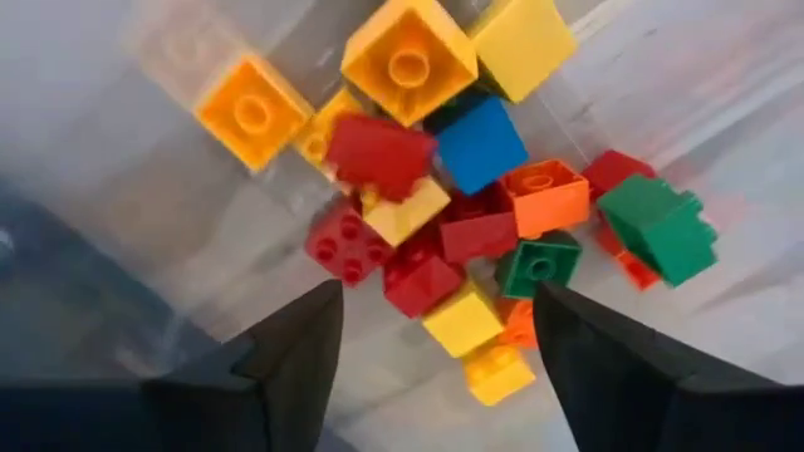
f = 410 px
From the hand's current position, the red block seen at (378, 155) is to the left.
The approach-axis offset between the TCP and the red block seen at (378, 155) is 5.4 centimeters.
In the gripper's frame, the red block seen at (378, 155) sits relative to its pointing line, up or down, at 3.0 centimeters up.
